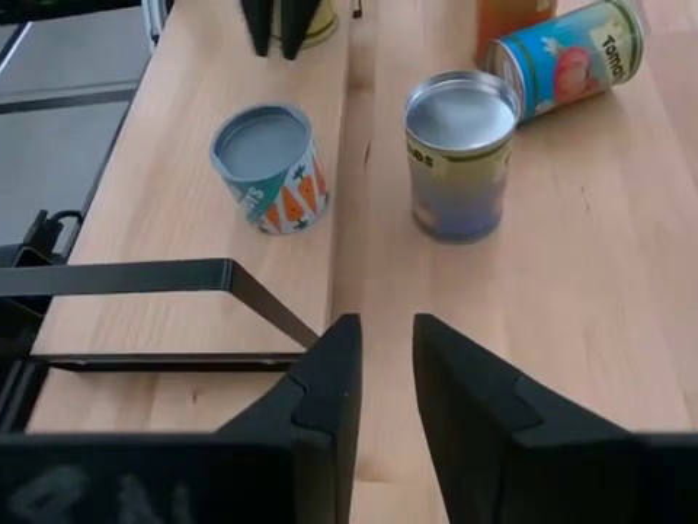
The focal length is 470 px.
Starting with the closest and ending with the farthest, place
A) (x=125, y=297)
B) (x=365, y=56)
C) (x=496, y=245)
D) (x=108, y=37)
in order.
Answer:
(x=125, y=297) → (x=496, y=245) → (x=365, y=56) → (x=108, y=37)

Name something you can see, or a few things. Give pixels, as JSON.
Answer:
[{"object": "orange can", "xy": [509, 15]}]

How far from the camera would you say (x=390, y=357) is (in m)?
0.309

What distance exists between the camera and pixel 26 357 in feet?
1.004

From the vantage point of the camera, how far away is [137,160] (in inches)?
15.11

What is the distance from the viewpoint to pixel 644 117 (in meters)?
0.375

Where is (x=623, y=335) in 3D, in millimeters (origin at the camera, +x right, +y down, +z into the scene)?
(170, 46, 291)

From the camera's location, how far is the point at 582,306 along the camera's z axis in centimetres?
30.5

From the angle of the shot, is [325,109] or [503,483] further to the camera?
[325,109]

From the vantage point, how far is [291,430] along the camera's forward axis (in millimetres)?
58

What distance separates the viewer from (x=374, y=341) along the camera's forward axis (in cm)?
31.7

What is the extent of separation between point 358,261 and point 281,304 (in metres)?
0.161

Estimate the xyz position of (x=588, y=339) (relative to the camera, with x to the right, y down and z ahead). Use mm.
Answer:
(149, 48, 293)

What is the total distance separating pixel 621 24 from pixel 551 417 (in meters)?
0.381

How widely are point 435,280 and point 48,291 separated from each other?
0.239 m

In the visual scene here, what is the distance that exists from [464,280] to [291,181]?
0.138 metres

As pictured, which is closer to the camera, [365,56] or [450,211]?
[450,211]

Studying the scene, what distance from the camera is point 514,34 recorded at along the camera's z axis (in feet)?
1.163
